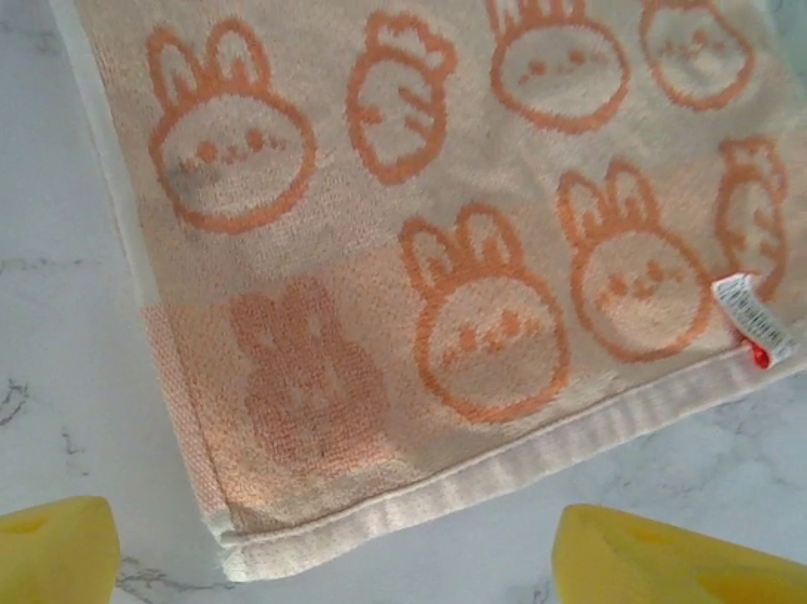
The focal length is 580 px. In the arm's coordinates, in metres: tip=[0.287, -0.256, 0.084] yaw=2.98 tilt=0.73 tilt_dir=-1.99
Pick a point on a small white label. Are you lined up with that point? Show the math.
Small white label: at (745, 310)
Going straight down, the gripper lands at: (281, 501)
Offset right in the picture: about 0.166 m
Offset up in the picture: about 0.065 m
Picture right, in the arm's axes = (cos(yaw), sin(yaw)) = (cos(2.98), sin(2.98)) = (-0.987, 0.161)
Picture up, in the arm's axes = (-sin(yaw), cos(yaw)) = (-0.161, -0.987)
Move = offset right * picture right + offset up * picture up = 0.166 * (-0.987, 0.161) + 0.065 * (-0.161, -0.987) = (-0.174, -0.037) m
Target = tip + move = (0.287, -0.256) + (-0.174, -0.037) = (0.113, -0.293) m
Distance to move = sqrt((-0.174)^2 + (-0.037)^2) = 0.178 m
Lined up (within 0.02 m)? 0.178 >= 0.02, so no
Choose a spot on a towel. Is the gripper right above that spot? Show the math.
Towel: at (430, 231)
Going straight down, the gripper lands at: (281, 501)
Offset right in the picture: about 0.045 m
Offset up in the picture: about 0.084 m
Picture right, in the arm's axes = (cos(yaw), sin(yaw)) = (cos(2.98), sin(2.98)) = (-0.987, 0.161)
Picture up, in the arm's axes = (-sin(yaw), cos(yaw)) = (-0.161, -0.987)
Move = offset right * picture right + offset up * picture up = 0.045 * (-0.987, 0.161) + 0.084 * (-0.161, -0.987) = (-0.058, -0.076) m
Target = tip + move = (0.287, -0.256) + (-0.058, -0.076) = (0.229, -0.332) m
Distance to move = sqrt((-0.058)^2 + (-0.076)^2) = 0.096 m
Lined up (within 0.02 m)? 0.096 >= 0.02, so no
